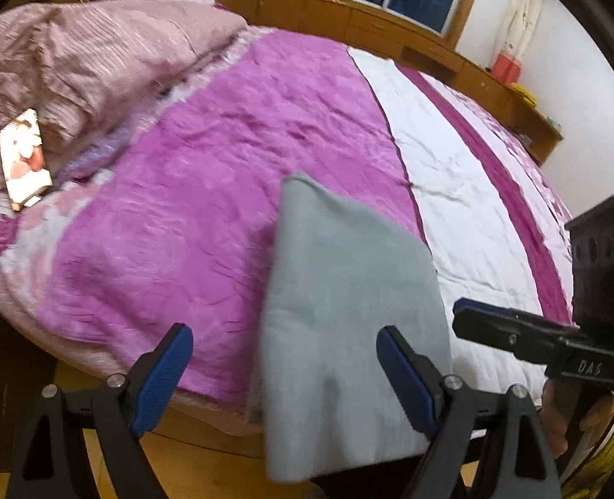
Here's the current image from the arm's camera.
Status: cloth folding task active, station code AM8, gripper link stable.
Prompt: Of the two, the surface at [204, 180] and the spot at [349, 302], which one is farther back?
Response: The surface at [204, 180].

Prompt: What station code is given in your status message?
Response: AM8

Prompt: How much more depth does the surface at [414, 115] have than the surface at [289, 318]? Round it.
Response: 44cm.

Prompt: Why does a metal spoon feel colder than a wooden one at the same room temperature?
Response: Metal conducts heat away from your skin faster than wood does.

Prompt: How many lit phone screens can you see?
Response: One

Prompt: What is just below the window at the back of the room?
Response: Wooden furniture

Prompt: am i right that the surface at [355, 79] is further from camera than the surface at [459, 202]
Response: Yes.

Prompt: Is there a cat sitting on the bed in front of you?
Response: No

